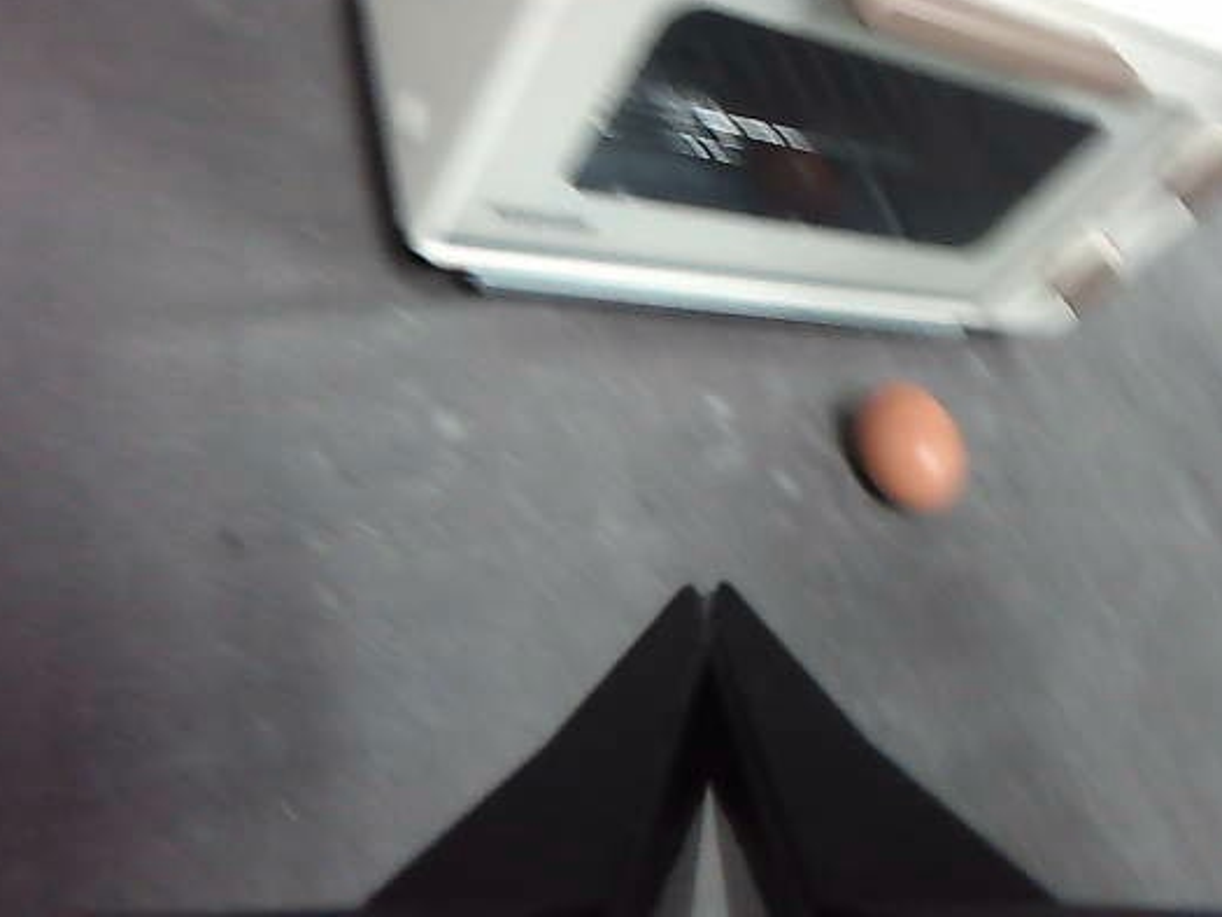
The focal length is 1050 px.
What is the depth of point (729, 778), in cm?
10.4
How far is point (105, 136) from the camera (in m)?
0.38
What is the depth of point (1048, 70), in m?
0.36
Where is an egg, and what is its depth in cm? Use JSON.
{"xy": [911, 448], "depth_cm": 46.7}
